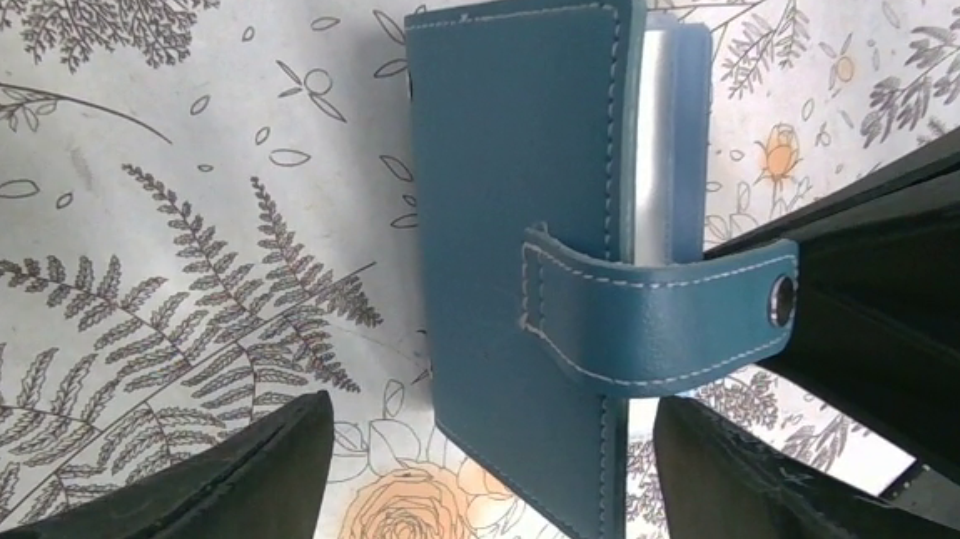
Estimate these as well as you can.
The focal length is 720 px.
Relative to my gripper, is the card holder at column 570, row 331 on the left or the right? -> right
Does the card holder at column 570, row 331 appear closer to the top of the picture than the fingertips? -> yes
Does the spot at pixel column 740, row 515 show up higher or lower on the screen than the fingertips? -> lower
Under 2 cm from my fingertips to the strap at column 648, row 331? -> no
